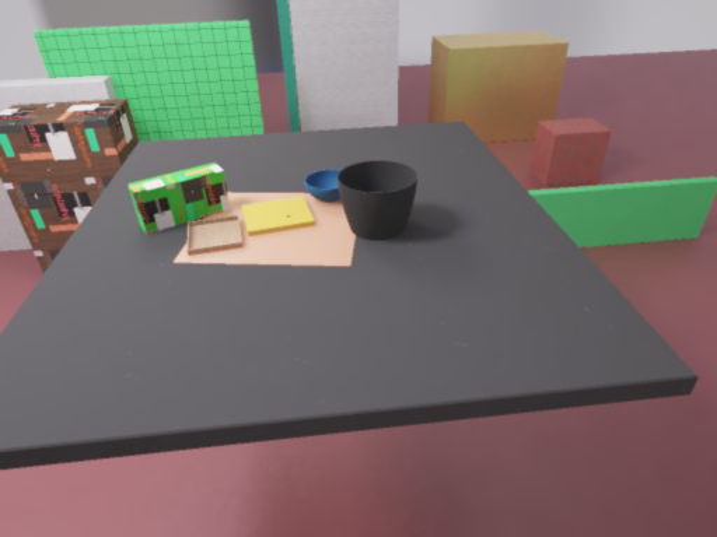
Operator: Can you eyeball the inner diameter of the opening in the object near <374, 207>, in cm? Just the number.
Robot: 11.5
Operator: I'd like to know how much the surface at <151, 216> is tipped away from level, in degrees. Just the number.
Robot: 90
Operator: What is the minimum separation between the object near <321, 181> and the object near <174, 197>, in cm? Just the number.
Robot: 12.8
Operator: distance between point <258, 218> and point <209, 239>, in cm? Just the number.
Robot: 8.4
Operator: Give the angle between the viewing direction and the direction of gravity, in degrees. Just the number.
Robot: 56
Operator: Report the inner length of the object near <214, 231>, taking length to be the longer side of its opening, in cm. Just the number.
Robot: 8.6
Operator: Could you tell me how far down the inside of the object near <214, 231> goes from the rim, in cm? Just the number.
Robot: 0.8
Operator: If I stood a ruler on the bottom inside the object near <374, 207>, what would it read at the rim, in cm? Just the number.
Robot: 8.3
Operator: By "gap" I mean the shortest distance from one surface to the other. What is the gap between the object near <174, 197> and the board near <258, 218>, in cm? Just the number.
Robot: 2.1
